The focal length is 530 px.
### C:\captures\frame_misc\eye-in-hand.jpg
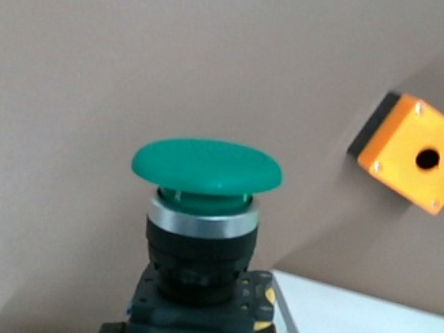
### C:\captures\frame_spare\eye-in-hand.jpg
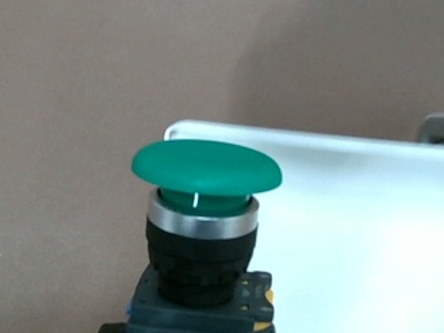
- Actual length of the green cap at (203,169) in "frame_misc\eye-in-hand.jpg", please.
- At its longest, the green cap at (203,169) in "frame_misc\eye-in-hand.jpg" measures roughly 3.7 centimeters.
